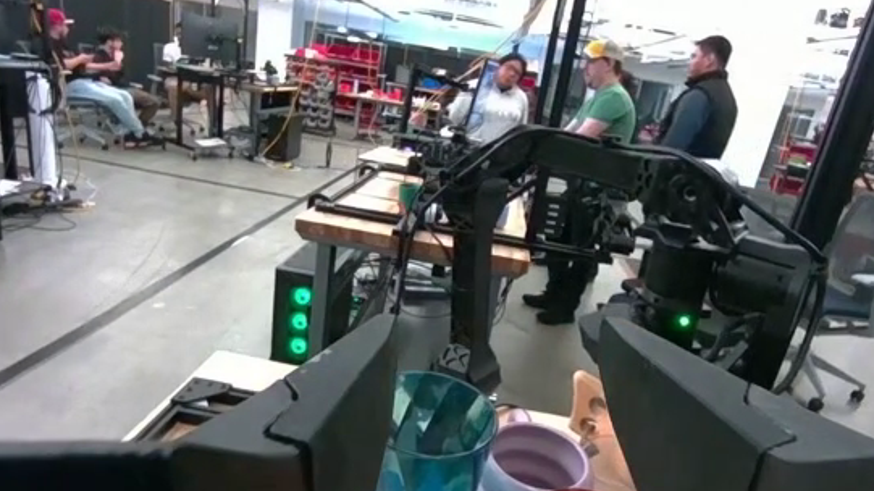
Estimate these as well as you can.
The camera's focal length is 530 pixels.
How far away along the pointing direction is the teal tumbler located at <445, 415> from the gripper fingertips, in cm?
about 21.2cm
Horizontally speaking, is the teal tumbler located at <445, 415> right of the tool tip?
no
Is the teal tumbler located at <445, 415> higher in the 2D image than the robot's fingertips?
no
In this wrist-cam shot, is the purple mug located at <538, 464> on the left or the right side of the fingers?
right
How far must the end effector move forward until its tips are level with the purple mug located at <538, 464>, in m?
about 0.235m
